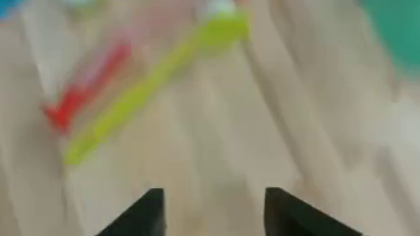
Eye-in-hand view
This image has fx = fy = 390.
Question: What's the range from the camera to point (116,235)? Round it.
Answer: approx. 7 centimeters

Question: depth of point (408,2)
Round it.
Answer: approx. 35 centimeters

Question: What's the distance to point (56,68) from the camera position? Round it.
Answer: approx. 33 centimeters

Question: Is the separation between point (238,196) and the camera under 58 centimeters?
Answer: yes

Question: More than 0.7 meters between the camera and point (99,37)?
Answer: no

